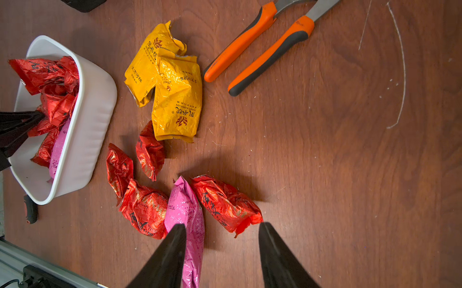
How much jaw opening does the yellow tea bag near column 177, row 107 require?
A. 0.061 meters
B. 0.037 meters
A
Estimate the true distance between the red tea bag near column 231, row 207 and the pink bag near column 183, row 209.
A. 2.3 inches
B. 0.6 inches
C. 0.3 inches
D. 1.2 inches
A
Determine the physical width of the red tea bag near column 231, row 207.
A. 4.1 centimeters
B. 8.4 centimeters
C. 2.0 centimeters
A
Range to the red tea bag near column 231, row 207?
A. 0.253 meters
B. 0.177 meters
B
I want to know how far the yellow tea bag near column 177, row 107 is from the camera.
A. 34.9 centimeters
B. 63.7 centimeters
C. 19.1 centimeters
C
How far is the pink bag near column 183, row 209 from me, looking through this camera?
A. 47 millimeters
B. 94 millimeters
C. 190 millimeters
C
